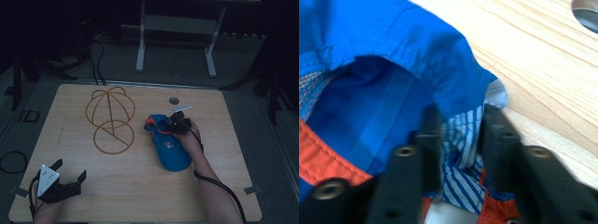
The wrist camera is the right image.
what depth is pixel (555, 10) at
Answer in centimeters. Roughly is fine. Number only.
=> 16
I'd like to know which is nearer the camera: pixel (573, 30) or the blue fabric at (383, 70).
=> blue fabric at (383, 70)
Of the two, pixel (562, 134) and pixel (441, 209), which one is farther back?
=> pixel (562, 134)
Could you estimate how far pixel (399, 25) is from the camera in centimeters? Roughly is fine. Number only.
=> 8
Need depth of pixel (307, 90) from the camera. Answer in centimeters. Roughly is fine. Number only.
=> 10
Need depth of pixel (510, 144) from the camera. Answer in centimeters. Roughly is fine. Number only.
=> 7
